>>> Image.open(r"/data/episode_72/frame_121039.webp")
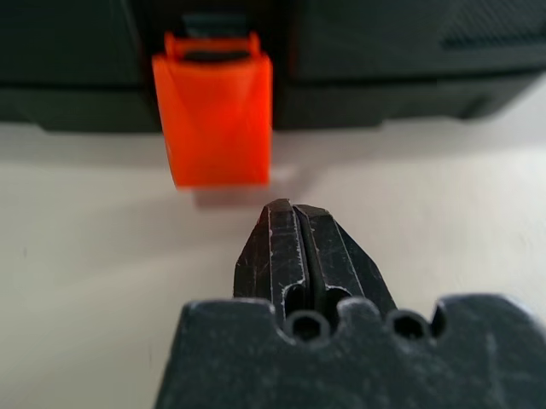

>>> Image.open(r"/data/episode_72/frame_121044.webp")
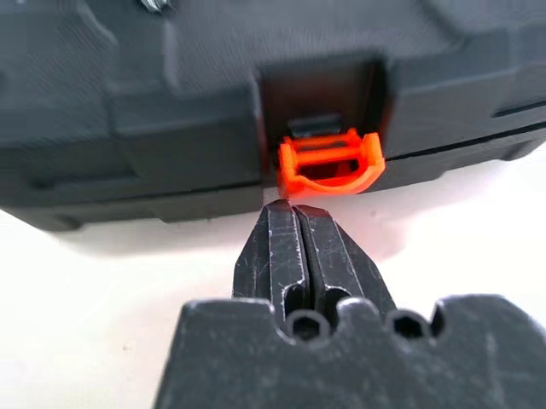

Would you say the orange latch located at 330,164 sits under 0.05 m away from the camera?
no
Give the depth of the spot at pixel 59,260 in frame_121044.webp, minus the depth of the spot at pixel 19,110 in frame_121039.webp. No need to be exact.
0.03 m
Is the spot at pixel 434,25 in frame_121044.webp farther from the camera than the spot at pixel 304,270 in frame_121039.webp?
yes
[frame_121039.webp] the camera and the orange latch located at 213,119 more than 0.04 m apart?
yes
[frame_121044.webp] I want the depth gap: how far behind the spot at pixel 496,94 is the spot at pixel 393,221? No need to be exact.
0.04 m
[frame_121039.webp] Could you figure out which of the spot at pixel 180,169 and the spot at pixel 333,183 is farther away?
the spot at pixel 333,183
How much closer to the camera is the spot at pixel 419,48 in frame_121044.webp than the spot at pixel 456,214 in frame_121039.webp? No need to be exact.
0.03 m
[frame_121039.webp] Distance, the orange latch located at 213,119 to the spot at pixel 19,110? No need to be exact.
0.06 m
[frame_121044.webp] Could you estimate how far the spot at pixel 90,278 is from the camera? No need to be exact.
0.13 m
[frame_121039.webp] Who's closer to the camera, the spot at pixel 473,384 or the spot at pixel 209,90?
the spot at pixel 473,384
